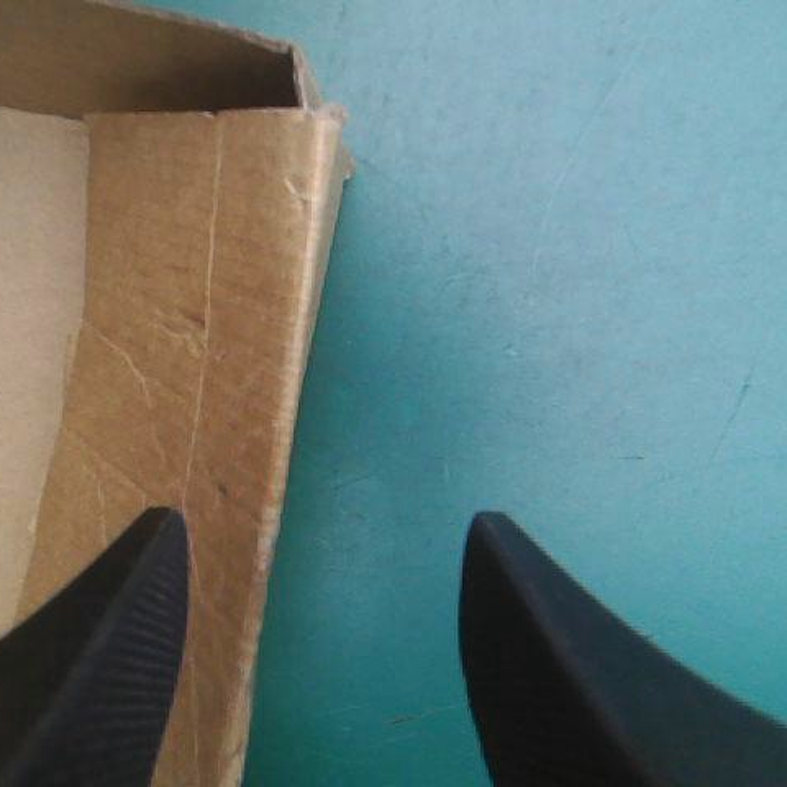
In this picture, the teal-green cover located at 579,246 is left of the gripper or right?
Right.
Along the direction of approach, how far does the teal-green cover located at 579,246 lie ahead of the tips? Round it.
Roughly 13 cm.
